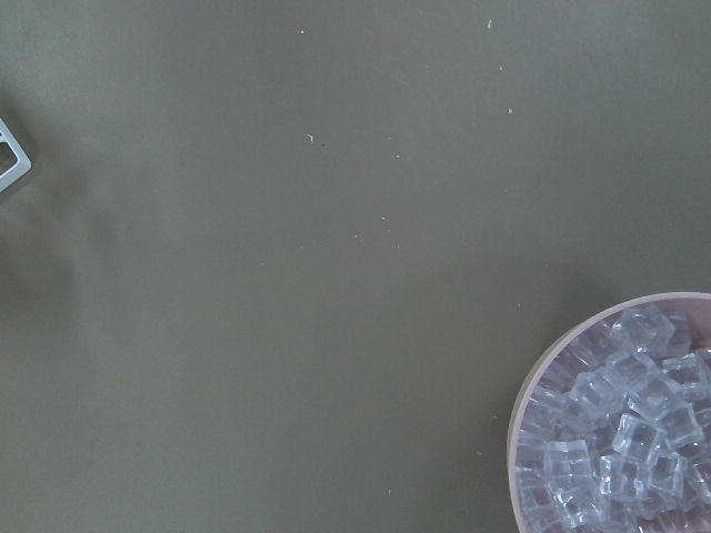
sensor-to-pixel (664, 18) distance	39.5 centimetres.
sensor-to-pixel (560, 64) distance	39.6 centimetres.
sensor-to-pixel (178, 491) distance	38.4 centimetres.
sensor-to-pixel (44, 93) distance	41.2 centimetres.
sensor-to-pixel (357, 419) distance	38.2 centimetres.
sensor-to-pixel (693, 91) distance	39.0 centimetres.
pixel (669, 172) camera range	38.6 centimetres.
